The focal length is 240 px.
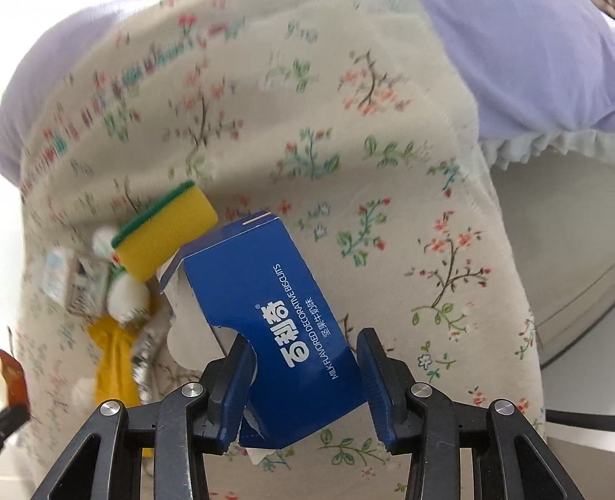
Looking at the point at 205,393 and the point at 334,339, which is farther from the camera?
the point at 334,339

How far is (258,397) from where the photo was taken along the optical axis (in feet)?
0.306

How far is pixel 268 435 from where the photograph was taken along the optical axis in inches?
3.52

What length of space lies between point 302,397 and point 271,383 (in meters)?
0.015

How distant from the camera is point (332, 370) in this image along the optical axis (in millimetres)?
101

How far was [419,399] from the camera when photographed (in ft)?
0.199

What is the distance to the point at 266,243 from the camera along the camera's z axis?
0.110 meters

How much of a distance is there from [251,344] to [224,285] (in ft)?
0.093

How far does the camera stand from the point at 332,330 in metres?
0.107

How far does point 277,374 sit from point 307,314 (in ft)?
0.098

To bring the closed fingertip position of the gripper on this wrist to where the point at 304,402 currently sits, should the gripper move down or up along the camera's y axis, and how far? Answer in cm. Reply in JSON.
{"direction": "down", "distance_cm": 2.8}

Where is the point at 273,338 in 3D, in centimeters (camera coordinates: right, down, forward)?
(-1.7, 3.5, 10.1)

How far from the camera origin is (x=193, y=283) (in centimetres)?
10.2

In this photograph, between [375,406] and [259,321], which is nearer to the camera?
[375,406]

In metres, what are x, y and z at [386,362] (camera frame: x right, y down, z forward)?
(0.027, 0.038, 0.081)

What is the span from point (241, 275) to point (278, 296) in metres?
0.019

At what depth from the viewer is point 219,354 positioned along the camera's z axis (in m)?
0.102

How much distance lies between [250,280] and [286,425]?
6.8cm

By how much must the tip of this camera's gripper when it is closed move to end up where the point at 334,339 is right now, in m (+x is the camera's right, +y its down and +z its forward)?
(0.009, 0.000, -0.023)

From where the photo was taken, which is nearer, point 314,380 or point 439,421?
point 439,421

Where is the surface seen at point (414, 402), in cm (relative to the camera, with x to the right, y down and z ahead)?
(3.1, 4.4, 6.1)

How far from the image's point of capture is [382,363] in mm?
80

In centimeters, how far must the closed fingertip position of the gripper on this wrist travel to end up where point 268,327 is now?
3.5

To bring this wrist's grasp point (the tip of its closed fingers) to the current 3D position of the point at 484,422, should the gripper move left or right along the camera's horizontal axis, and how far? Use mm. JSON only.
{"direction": "right", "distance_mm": 50}

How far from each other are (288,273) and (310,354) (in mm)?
37
